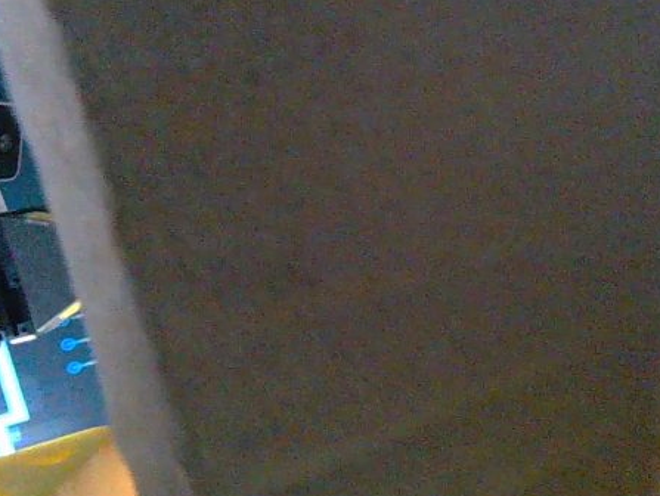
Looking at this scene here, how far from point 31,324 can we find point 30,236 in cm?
5.1

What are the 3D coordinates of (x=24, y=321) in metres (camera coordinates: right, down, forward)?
(-0.161, 0.039, 0.314)

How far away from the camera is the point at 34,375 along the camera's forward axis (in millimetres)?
811

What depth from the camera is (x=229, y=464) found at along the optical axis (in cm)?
6.2

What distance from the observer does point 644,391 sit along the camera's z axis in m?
0.078

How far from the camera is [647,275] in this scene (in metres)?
0.074

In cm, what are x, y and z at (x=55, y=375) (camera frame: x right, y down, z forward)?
(-38.1, 17.8, 82.4)

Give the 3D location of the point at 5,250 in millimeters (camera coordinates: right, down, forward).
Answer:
(-165, 1, 301)

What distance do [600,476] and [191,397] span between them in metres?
0.057

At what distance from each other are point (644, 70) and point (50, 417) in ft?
3.004

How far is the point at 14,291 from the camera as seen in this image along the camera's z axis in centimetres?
30.7

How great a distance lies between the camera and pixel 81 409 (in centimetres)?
84.9

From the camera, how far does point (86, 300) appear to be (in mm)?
63

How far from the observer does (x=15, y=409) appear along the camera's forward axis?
2.651 feet

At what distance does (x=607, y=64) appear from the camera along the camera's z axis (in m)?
0.064
